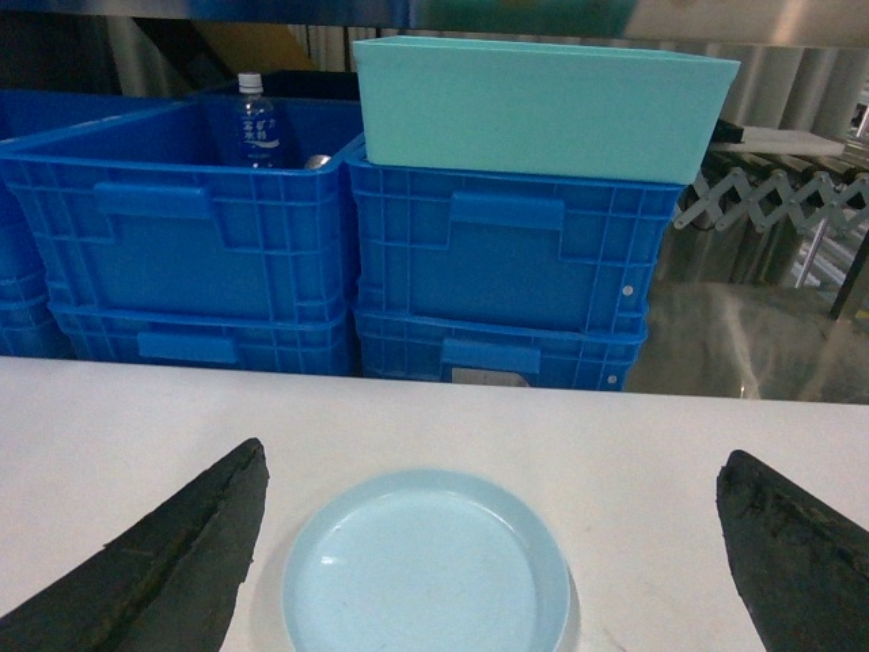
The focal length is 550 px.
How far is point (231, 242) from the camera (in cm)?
51.2
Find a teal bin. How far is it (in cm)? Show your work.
Pixel: (535, 101)
Edges: (361, 97), (716, 121)
Span in the image = sqrt((716 - 361)**2 + (121 - 97)**2) = 356 px
Physical span ~ 30.1 cm
Depth = focal length * physical span / span in the image = 550 * 30.1 / 356 = 46.5 cm
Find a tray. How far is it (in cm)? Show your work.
Pixel: (427, 571)
Edges: (287, 560), (564, 560)
Span in the image = 564 - 287 = 277 px
Physical span ~ 18.6 cm
Depth = focal length * physical span / span in the image = 550 * 18.6 / 277 = 36.9 cm
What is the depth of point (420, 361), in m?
0.61
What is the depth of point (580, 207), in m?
0.51
